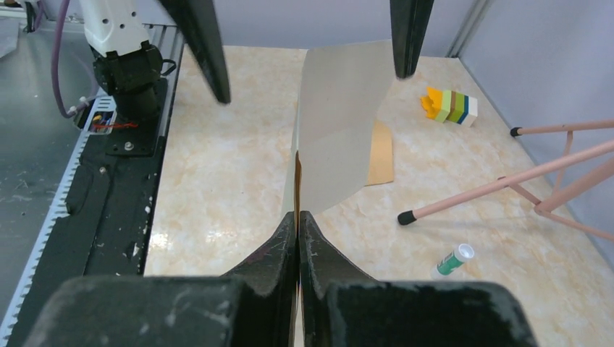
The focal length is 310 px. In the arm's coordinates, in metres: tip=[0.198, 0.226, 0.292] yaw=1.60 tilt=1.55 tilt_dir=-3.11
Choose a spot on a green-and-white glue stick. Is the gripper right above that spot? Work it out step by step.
Green-and-white glue stick: at (463, 253)
Going straight down, the gripper lands at: (261, 341)
Gap right in the image ≈ 0.241 m
Gap up in the image ≈ 0.093 m
Image right, in the arm's axes = (cos(yaw), sin(yaw)) = (cos(1.60), sin(1.60)) = (-0.029, 1.000)
Image up, in the arm's axes = (-sin(yaw), cos(yaw)) = (-1.000, -0.029)
Move = gap right × image right + gap up × image up = 0.241 × (-0.029, 1.000) + 0.093 × (-1.000, -0.029) = (-0.100, 0.238) m
New position = tip + move = (0.198, 0.226) + (-0.100, 0.238) = (0.098, 0.464) m
Distance to move = √((-0.100)² + 0.238²) = 0.258 m
Lined up (within 0.02 m)? 0.258 ≥ 0.02, so no
